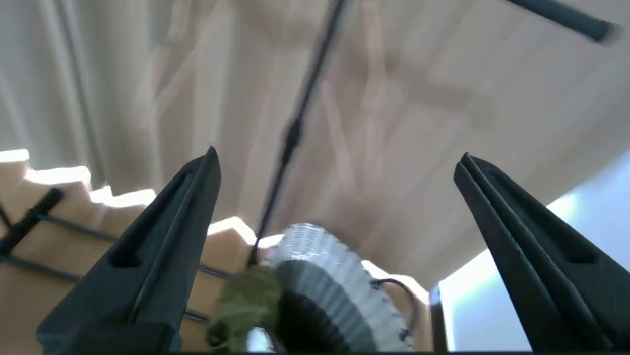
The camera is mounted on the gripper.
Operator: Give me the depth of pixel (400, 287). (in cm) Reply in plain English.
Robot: It's roughly 132.2 cm from the lens.
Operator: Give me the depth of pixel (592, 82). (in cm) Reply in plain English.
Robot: It's roughly 71.4 cm from the lens.
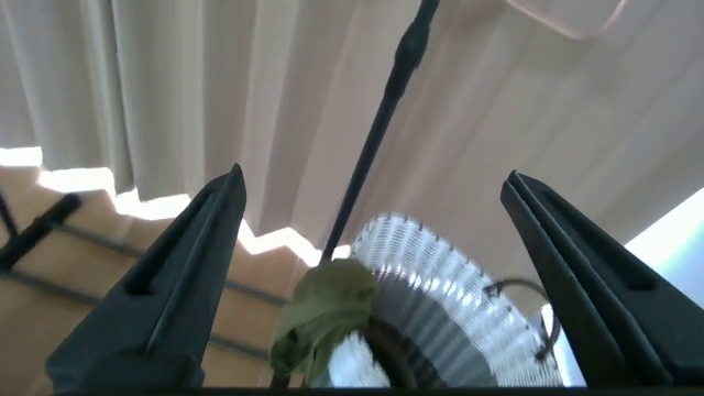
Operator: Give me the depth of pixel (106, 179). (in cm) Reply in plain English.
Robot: It's roughly 101.0 cm from the lens.
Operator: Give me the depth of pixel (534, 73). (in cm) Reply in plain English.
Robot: It's roughly 73.2 cm from the lens.
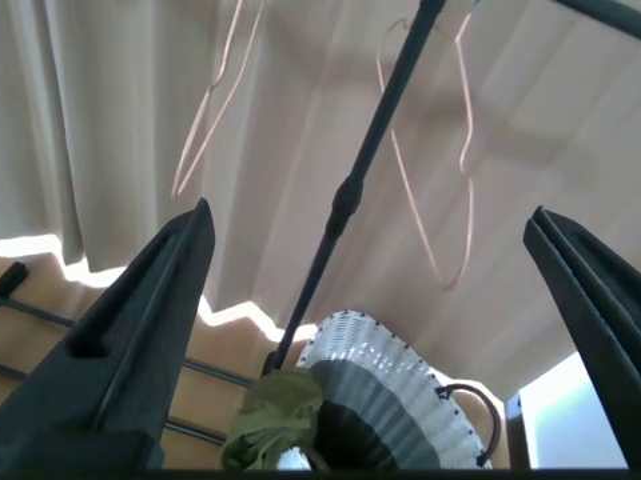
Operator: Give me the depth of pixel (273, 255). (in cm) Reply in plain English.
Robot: It's roughly 111.9 cm from the lens.
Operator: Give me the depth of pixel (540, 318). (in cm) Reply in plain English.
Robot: It's roughly 111.5 cm from the lens.
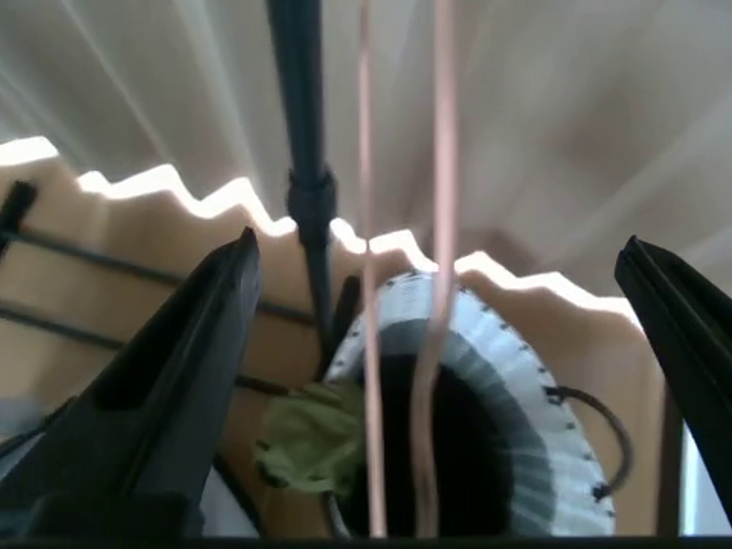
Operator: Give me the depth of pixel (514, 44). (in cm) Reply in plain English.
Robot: It's roughly 53.9 cm from the lens.
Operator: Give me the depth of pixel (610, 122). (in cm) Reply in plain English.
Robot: It's roughly 62.8 cm from the lens.
